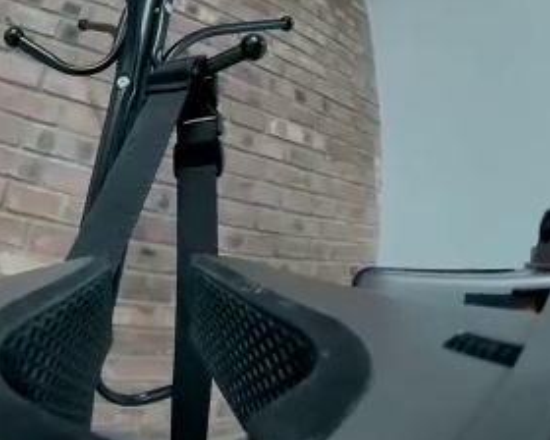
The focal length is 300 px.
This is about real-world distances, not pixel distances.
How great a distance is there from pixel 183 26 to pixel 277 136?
365 millimetres

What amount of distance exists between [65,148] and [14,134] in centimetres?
9.8

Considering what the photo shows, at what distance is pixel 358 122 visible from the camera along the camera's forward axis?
3.316ft

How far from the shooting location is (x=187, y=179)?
0.230 meters

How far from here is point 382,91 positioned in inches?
43.73

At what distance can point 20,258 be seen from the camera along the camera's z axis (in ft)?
1.306

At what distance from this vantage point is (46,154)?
0.403 meters

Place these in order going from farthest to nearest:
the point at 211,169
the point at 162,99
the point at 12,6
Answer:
the point at 12,6 > the point at 211,169 > the point at 162,99

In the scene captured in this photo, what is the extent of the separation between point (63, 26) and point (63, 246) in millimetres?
436

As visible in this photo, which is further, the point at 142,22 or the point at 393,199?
the point at 393,199

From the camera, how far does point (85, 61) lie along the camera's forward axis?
0.424m

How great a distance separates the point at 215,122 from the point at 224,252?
18.76 inches

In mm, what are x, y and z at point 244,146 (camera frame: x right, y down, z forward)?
(-66, -169, 694)

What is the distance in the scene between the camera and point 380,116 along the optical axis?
3.644 feet

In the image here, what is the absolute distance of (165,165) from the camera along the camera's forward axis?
0.564m

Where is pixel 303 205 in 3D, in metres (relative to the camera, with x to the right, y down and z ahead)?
(0.075, -0.037, 0.834)

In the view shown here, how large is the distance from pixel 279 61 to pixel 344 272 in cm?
63.7

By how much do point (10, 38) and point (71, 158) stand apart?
0.310 meters

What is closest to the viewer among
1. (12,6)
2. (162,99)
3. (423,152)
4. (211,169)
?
(162,99)

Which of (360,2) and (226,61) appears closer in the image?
(226,61)

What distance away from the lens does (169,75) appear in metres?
0.201

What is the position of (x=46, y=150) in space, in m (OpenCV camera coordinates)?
(-0.387, -0.099, 0.401)

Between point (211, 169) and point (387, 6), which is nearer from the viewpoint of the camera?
point (211, 169)
